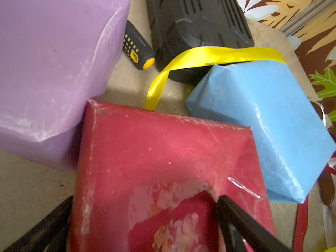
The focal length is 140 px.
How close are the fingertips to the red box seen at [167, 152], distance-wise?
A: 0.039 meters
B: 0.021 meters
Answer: A: 0.039 meters
